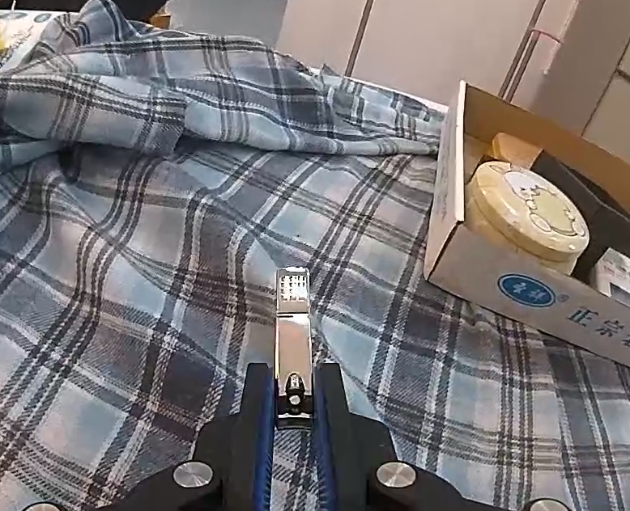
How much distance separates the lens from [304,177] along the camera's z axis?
28.0 cm

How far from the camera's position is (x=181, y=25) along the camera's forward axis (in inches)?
89.63

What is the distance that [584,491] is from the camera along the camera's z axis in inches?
6.82

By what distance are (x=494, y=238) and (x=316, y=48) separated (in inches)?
61.92

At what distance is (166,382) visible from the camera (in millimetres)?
159

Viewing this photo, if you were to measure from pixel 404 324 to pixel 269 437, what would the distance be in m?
0.13

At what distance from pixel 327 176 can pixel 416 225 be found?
0.06 m

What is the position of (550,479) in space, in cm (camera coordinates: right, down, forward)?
(9.7, 9.1, 17.3)

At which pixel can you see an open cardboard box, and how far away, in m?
(597,323), 0.219 m

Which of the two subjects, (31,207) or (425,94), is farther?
(425,94)

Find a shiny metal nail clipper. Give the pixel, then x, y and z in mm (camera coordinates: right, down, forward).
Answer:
(293, 343), at (-6, 24, 134)

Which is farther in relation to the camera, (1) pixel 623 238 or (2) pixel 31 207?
(1) pixel 623 238

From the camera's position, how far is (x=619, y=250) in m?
0.26

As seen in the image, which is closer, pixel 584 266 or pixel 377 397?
pixel 377 397

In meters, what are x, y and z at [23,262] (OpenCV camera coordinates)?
(-0.122, 0.003, 0.183)

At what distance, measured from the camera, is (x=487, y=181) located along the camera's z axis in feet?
0.76

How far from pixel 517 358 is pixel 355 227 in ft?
0.35

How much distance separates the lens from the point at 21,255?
0.608 ft

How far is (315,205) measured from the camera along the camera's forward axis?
0.26 m
